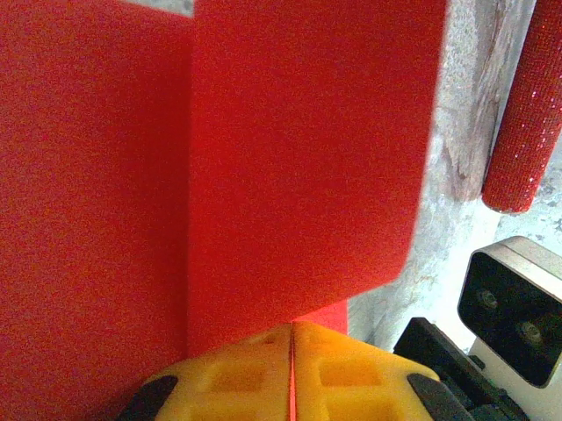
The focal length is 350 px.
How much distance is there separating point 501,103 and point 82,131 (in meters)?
0.30

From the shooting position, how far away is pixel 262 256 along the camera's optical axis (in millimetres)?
72

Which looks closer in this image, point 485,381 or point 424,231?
point 485,381

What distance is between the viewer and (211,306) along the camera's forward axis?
0.07 metres

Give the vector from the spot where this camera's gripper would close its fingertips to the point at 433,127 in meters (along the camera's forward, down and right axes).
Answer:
(0.058, -0.072, 0.064)

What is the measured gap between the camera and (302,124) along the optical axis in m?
0.07

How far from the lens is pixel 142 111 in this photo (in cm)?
4.9

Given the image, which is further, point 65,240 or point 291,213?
point 291,213

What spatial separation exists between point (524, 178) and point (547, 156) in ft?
0.07

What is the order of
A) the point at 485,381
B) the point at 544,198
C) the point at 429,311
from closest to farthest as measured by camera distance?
the point at 485,381 → the point at 429,311 → the point at 544,198

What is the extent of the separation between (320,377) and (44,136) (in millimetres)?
58

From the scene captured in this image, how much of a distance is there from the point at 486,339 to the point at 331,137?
13.7cm

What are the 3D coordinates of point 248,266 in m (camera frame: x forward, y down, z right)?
(0.071, 0.011, -0.007)

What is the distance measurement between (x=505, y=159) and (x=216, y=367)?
0.952 ft

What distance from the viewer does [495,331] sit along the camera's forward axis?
5.83 inches

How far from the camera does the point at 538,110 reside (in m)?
0.24

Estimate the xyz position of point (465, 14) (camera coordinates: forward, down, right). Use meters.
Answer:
(0.143, -0.082, 0.076)

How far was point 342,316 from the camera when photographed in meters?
0.11

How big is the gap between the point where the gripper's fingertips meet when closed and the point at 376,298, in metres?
0.08

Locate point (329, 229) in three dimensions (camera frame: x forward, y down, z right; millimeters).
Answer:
(82, 4, 11)

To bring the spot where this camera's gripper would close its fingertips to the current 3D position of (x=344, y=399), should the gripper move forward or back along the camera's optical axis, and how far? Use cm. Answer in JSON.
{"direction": "back", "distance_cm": 3.6}

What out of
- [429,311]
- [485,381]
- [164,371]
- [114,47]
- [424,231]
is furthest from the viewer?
[429,311]

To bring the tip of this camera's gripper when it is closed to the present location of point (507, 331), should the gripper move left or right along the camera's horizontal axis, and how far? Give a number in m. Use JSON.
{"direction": "right", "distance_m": 0.091}

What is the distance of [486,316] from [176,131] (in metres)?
0.16

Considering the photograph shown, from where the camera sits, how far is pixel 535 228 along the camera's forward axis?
0.59 metres

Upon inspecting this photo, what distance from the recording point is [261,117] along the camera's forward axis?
0.06 metres

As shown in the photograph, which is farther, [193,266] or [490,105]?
[490,105]
